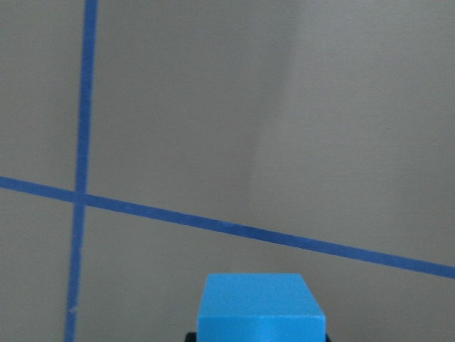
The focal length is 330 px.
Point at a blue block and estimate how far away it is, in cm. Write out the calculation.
Pixel: (245, 306)
Endpoints: (199, 307), (319, 307)
Size in the image = 319 - 199 = 120 px
Actual size ≈ 4.8 cm
Depth = focal length · actual size / size in the image = 330 · 4.8 / 120 = 13.2 cm
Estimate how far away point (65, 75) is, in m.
0.262
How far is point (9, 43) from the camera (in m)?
0.260
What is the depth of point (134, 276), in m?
0.289
